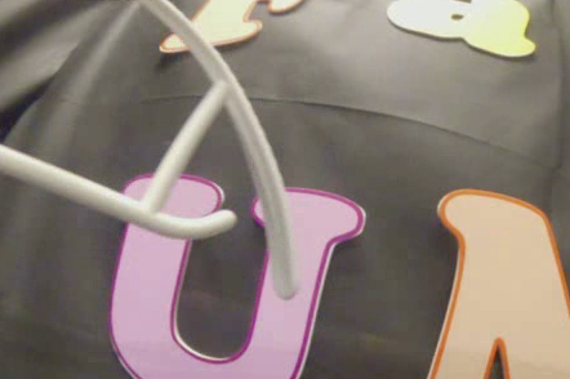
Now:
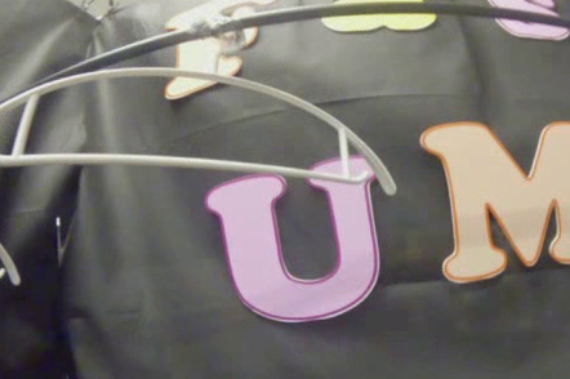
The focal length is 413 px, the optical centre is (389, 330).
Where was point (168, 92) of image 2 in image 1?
[166, 42]
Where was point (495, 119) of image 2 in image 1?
[561, 211]
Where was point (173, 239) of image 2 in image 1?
[71, 229]
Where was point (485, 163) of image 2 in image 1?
[522, 272]
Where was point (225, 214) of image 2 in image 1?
[132, 218]
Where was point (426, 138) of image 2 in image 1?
[450, 204]
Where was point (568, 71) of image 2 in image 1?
out of view
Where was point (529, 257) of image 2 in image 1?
out of view
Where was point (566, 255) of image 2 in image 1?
out of view
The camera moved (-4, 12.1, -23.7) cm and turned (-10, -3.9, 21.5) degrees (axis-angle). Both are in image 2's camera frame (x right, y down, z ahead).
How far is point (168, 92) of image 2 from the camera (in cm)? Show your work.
Same point in image 1: (166, 42)
Lens distortion: too large to triangulate
Depth by eye ≈ 59.6 cm
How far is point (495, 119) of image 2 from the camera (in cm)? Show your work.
Same point in image 1: (561, 211)
Lens distortion: too large to triangulate
Depth by eye ≈ 61.7 cm
